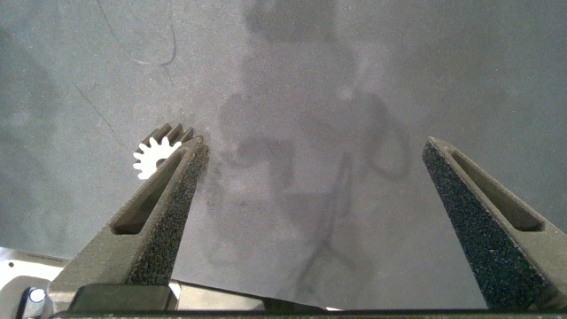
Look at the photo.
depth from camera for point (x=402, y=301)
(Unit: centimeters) 33.2cm, roughly.
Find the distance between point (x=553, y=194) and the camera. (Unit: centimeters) Approximately 26.3cm.
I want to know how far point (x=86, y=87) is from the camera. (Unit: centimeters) Around 22.2cm.
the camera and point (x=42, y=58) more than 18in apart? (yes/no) no
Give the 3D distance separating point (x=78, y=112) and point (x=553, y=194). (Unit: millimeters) Straight line: 422mm.
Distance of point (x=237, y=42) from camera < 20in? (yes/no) yes
